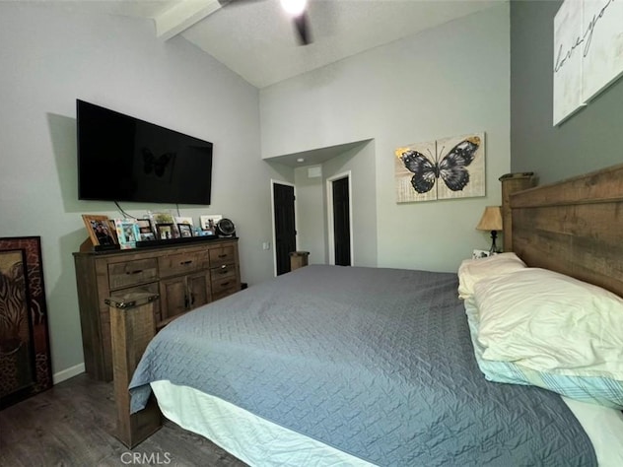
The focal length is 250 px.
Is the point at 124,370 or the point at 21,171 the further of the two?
the point at 21,171

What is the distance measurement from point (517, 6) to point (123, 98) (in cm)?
382

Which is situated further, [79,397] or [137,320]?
[79,397]

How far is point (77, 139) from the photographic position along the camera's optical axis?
1959 millimetres

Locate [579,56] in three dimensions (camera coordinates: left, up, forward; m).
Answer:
(-1.36, 0.90, 1.25)

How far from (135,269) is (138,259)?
0.08 meters

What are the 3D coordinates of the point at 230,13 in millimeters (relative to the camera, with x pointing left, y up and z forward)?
(841, 2279, 2536)

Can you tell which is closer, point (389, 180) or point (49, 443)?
point (49, 443)

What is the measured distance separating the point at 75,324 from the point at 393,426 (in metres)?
2.55

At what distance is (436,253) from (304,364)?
102 inches

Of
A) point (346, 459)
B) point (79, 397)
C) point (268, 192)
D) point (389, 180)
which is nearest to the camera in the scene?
point (346, 459)

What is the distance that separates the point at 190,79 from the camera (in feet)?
9.88

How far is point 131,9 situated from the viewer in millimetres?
2337

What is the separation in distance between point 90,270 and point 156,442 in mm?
1337

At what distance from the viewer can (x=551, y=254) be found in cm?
130

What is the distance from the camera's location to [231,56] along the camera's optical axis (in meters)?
3.27

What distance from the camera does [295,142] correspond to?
3.80 meters

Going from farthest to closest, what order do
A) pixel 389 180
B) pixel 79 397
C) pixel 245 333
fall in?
pixel 389 180 → pixel 79 397 → pixel 245 333

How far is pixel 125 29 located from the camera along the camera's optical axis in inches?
93.9

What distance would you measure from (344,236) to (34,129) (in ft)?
12.2

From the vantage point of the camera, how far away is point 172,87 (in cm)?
281

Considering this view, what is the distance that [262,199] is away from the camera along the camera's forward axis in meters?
4.15

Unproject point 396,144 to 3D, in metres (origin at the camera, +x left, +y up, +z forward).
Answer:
(-1.08, 1.13, 3.11)
